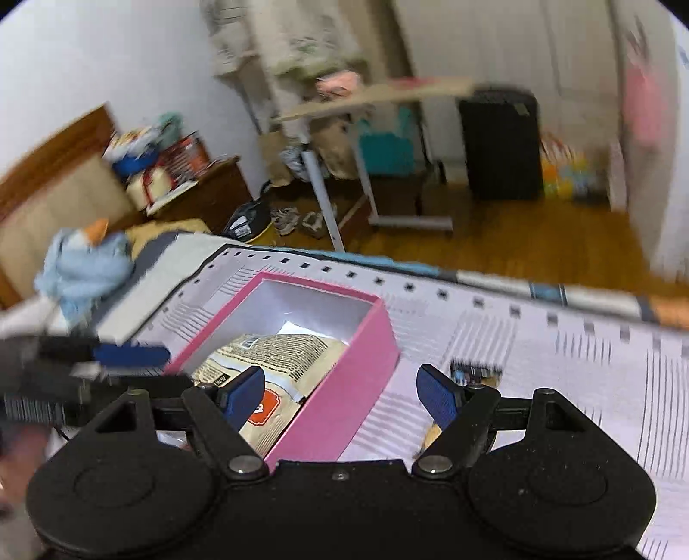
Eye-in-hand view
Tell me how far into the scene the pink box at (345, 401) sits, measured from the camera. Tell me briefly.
30 cm or so.
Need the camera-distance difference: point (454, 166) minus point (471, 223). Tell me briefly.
Depth difference is 21 cm.
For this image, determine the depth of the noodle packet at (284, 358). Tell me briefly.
Roughly 32 cm.
